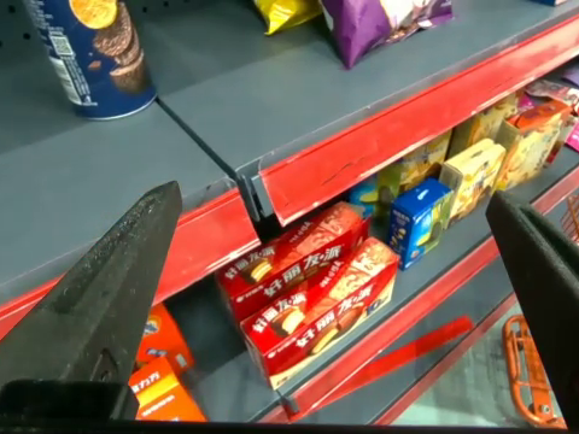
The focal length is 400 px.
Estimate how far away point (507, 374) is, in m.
0.93
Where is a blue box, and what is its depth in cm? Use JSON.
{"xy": [419, 218], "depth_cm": 60.9}
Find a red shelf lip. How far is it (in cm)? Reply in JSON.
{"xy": [315, 175], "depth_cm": 27.8}
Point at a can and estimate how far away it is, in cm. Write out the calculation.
Position in the image: (87, 30)
Endpoints: (54, 67), (135, 31)
Size in pixels = sqrt((135 - 54)**2 + (67 - 31)**2) = 89 px
Real size ~ 6.0 cm
Distance = focal length * real size / size in pixels = 400 * 6.0 / 89 = 27.0 cm
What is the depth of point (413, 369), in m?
0.96
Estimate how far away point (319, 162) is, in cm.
27.8
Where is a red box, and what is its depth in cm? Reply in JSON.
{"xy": [320, 311], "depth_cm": 52.1}
